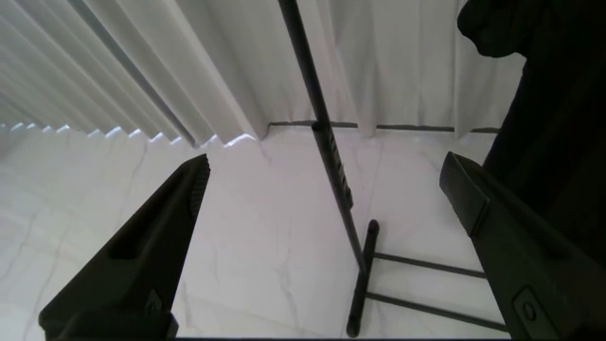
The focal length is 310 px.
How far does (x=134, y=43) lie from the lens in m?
1.253

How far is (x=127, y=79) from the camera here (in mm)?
1459

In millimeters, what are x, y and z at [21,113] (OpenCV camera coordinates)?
(-1959, -412, 2134)

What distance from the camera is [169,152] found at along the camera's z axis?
5.672 feet

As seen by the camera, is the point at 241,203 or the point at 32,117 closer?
the point at 241,203

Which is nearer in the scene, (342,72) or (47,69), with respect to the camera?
(342,72)

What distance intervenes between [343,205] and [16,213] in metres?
2.078

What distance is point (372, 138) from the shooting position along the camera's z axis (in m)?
1.434

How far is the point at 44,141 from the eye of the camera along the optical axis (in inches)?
84.96

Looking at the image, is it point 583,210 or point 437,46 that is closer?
point 583,210

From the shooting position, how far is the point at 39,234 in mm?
1637

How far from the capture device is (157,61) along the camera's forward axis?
1.329 meters

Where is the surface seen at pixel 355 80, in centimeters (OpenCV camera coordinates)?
(22.1, -37.3, 126.6)

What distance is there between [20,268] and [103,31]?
1248mm

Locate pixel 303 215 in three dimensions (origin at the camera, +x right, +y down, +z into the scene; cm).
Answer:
(0.8, 18.1, 129.1)

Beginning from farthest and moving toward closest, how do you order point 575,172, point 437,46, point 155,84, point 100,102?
point 100,102 → point 155,84 → point 437,46 → point 575,172

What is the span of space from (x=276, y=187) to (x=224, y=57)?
0.600 meters

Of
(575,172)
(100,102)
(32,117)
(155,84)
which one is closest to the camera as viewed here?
(575,172)

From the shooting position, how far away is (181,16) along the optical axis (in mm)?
1107

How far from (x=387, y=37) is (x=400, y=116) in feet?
1.276

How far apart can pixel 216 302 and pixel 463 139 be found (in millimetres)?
1201

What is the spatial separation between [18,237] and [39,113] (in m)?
0.873

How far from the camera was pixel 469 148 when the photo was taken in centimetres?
127.2
